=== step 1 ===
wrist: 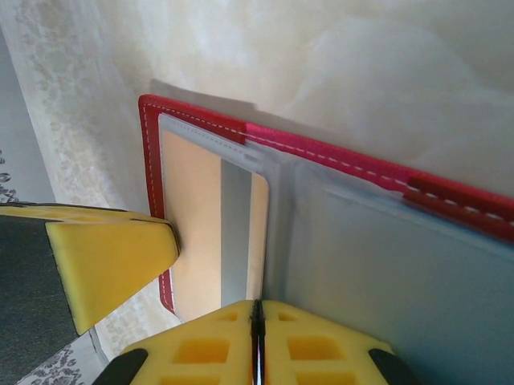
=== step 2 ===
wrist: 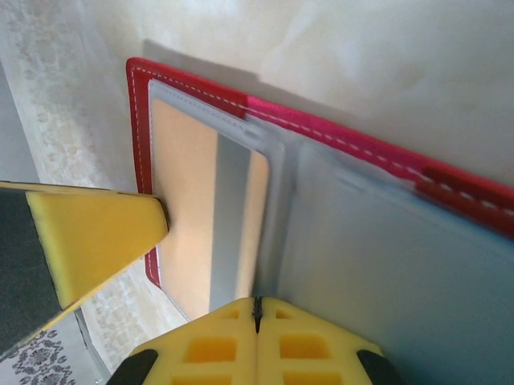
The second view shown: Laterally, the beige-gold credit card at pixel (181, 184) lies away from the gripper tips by 1.1 inches left.
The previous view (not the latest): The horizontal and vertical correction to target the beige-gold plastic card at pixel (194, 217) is 0.9 inches left and 0.6 inches up.
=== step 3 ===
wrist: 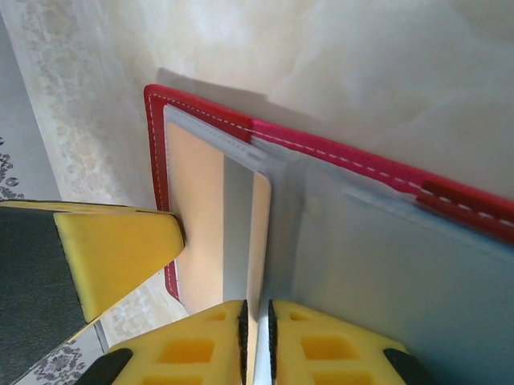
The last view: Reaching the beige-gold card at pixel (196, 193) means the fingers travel 0.9 inches left, 1.0 inches up and 1.3 inches forward.
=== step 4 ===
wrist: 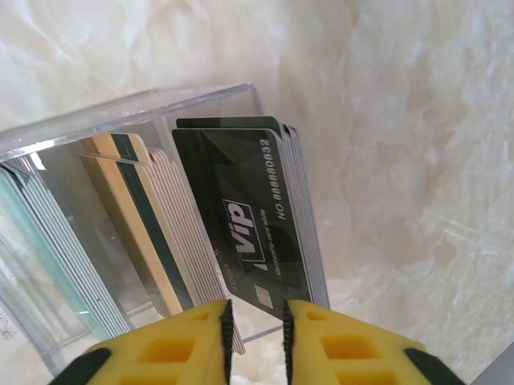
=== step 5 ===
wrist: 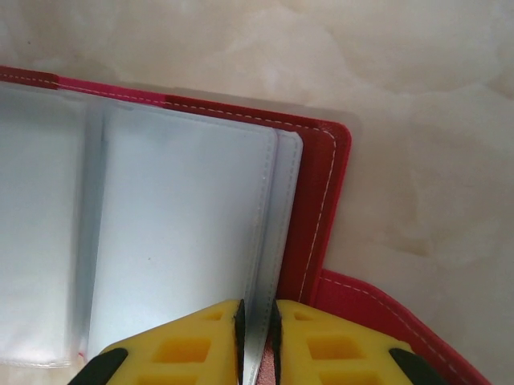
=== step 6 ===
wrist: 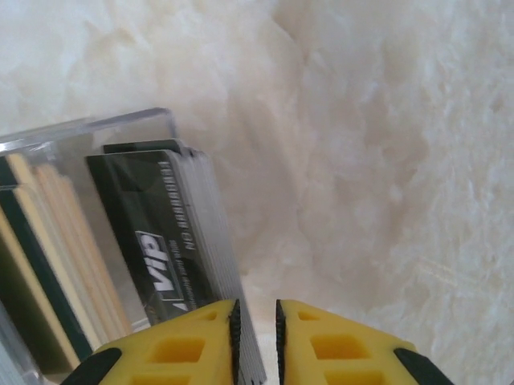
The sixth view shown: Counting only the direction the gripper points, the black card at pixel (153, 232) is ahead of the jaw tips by 0.7 inches.
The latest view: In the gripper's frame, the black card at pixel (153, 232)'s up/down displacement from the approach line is 0.7 inches up.
